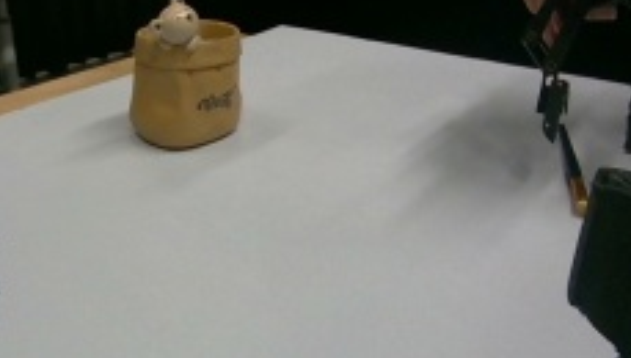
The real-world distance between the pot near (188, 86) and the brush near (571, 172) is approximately 27 centimetres.
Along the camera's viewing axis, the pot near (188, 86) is 41 centimetres out.
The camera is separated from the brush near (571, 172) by 43 centimetres.
